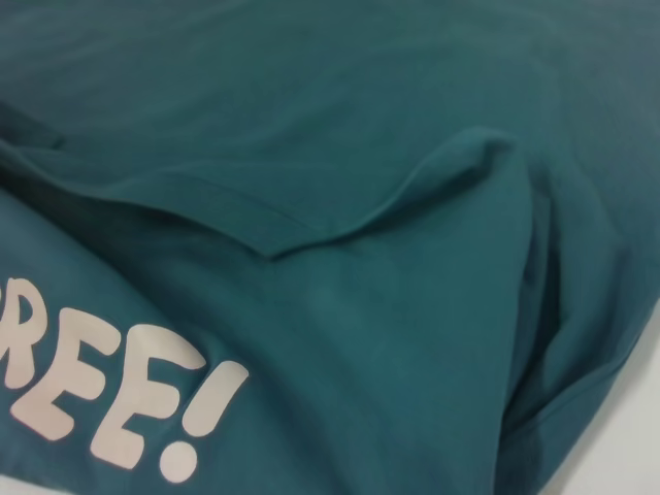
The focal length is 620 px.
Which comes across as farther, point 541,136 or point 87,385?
point 541,136

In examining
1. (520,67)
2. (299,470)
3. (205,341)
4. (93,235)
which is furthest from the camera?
(520,67)

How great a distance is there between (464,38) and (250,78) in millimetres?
151

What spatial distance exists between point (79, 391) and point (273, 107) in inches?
8.19

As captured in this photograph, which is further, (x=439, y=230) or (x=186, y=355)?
(x=439, y=230)

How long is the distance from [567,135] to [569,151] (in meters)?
0.01

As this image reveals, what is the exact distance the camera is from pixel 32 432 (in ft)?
0.84

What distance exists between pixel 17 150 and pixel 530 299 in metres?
0.30

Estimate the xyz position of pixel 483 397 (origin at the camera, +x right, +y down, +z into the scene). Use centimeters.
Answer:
(6.1, 6.1, 25.9)

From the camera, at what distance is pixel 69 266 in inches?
12.22

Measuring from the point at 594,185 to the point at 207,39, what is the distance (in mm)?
280

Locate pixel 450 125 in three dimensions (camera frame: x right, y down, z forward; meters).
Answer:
(0.069, -0.075, 0.376)

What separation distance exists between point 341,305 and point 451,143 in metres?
0.12

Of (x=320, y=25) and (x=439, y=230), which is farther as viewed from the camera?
(x=320, y=25)

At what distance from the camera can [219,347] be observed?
27.7 cm

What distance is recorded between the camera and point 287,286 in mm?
302

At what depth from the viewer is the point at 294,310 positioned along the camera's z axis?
0.29 metres

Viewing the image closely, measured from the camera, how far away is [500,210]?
0.33 m

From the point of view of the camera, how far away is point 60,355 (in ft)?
0.91

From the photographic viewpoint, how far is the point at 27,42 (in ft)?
1.49

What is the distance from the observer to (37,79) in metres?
0.42

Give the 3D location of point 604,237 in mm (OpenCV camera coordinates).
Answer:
(132, -6, 309)

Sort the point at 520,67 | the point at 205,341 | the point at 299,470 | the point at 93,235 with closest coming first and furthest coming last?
1. the point at 299,470
2. the point at 205,341
3. the point at 93,235
4. the point at 520,67
